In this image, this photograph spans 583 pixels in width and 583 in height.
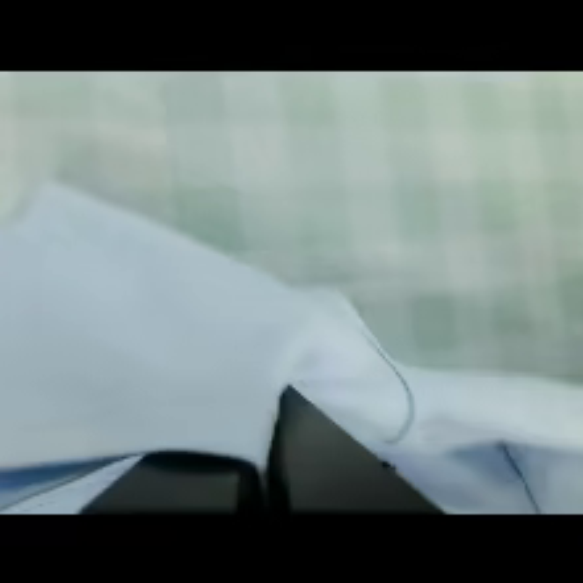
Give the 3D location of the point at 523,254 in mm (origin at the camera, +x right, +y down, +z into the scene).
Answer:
(176, -28, 487)

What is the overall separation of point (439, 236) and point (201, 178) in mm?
178

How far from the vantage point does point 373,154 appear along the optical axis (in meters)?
0.430

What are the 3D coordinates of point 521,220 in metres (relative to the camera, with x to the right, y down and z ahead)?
(0.176, -0.055, 0.491)

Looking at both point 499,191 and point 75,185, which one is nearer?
point 75,185

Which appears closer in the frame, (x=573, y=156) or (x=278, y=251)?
(x=278, y=251)

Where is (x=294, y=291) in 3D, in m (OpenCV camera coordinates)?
(0.002, 0.000, 0.382)

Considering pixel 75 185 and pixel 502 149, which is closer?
pixel 75 185

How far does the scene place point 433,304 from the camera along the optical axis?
436 mm

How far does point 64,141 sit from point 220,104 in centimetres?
9.5

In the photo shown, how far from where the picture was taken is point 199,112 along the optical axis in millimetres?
366

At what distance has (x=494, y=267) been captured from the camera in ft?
1.542

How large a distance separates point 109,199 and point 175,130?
0.057 meters

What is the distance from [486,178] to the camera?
47.9 centimetres

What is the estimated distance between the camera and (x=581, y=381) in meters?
0.505

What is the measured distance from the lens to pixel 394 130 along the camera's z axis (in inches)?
17.42

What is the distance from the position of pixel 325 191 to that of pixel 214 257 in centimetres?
9.1

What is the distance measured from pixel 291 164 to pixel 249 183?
3.3cm

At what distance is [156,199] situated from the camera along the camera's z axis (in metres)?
0.349

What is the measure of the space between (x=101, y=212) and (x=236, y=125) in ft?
0.328

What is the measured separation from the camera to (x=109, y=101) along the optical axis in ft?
1.114
